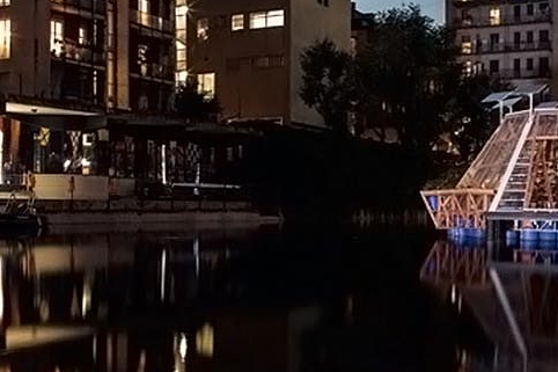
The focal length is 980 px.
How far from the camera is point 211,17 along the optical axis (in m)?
72.8

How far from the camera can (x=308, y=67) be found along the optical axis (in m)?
65.0

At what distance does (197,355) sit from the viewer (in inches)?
527

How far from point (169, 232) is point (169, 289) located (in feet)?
81.8

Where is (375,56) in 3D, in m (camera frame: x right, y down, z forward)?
(6.07, -8.14, 62.23)

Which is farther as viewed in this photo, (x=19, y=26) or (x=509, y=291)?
(x=19, y=26)

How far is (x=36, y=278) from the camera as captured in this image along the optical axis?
22.9 m

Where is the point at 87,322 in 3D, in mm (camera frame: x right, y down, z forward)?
(-3174, 2260, 16085)

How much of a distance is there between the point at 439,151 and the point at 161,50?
20.8m

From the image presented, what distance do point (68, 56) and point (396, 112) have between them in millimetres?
21326

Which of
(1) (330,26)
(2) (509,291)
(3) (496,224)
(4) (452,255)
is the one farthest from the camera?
(1) (330,26)

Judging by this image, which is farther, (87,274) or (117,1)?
(117,1)

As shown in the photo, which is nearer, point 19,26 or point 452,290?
point 452,290

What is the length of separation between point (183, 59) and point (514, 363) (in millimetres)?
60873

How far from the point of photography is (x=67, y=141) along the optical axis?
55711 mm

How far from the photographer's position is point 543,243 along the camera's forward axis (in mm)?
38696

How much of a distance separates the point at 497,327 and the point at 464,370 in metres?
4.14

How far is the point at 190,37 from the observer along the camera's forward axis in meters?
73.5

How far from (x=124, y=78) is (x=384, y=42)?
654 inches

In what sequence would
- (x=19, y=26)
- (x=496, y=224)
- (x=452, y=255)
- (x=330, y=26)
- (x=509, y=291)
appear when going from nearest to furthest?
(x=509, y=291), (x=452, y=255), (x=496, y=224), (x=19, y=26), (x=330, y=26)

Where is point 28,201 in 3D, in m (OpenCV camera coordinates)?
(-10.86, 0.65, 42.26)

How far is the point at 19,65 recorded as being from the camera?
54.2 m

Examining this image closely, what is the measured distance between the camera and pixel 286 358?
1340 cm
